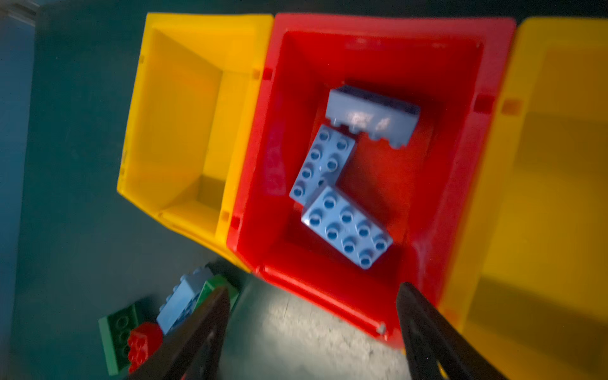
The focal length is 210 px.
Prompt: Would the bright green lego seen at (117, 325) lead if the bright green lego seen at (117, 325) and the light blue brick seen at (385, 116) got reeled in toward the camera together? Format: JSON
Response: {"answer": "no"}

Prompt: For an observer way out past the light blue lego seen at (334, 217) and the bright green lego seen at (117, 325), facing the camera, which would be the background object, the light blue lego seen at (334, 217) or the bright green lego seen at (117, 325)? Format: JSON
Response: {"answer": "the light blue lego"}

Prompt: A point further along the ray from the light blue lego seen at (334, 217) past the bright green lego seen at (117, 325) lies on which side of the bright green lego seen at (117, 325), right or left? Format: JSON
Response: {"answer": "left"}

Prompt: Does hugging the left side of the frame give more or less clearance from the bright green lego seen at (117, 325) than hugging the right side? Format: JSON
Response: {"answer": "less"}

